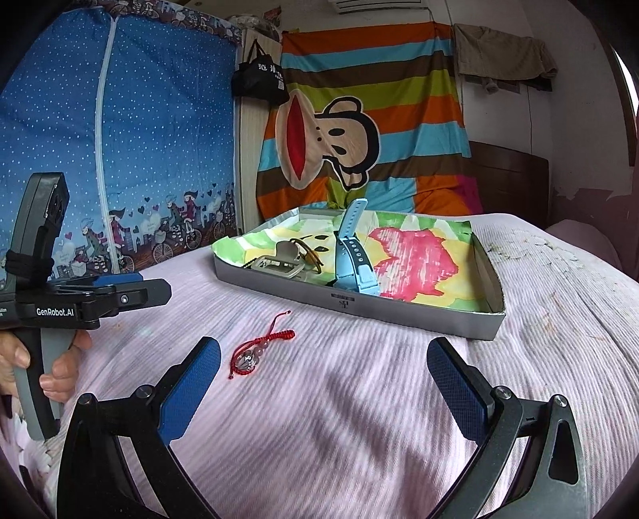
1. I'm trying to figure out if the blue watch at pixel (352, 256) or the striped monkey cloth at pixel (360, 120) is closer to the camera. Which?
blue watch
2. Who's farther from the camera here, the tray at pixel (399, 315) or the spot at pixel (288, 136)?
spot at pixel (288, 136)
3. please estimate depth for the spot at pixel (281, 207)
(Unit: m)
1.408
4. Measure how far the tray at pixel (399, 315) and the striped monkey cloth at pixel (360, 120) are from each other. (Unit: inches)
60.4
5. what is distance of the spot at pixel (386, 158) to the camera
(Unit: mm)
1334
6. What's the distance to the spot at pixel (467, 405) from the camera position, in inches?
2.6
